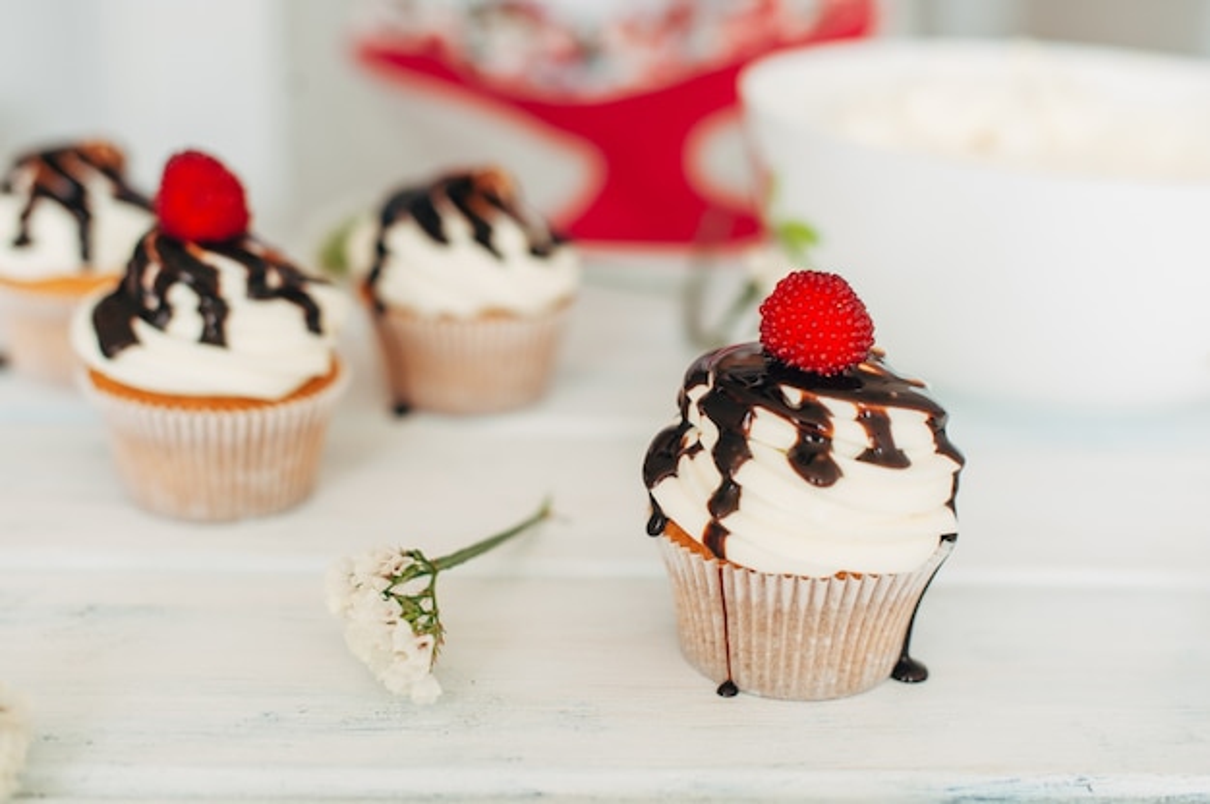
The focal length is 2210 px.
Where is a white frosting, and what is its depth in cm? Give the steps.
Location: (818, 513)
Opposite edges: (656, 486), (950, 509)
Span in pixels = √((950 - 656)² + (509 - 486)²) = 295 px
True span ≈ 6.4 cm
Depth = focal length × true span / span in pixels = 2210 × 6.4 / 295 = 47.9 cm
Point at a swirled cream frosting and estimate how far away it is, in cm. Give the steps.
Location: (806, 466)
Opposite edges: (652, 447), (953, 486)
Span in pixels = √((953 - 652)² + (486 - 447)²) = 304 px
True span ≈ 6.6 cm
Depth = focal length × true span / span in pixels = 2210 × 6.6 / 304 = 48.0 cm
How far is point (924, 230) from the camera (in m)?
0.608
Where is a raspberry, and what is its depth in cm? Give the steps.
Location: (816, 323)
Opposite edges: (764, 302), (870, 346)
Span in pixels = √((870 - 764)² + (346 - 302)²) = 115 px
True span ≈ 2.5 cm
Depth = focal length × true span / span in pixels = 2210 × 2.5 / 115 = 48.0 cm
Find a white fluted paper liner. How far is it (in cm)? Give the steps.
Location: (791, 623)
Opposite edges: (679, 619), (907, 631)
Span in pixels = √((907 - 679)² + (631 - 619)²) = 228 px
True span ≈ 5.1 cm
Depth = focal length × true span / span in pixels = 2210 × 5.1 / 228 = 49.4 cm
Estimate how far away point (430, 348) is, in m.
0.644
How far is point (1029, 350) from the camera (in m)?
0.612
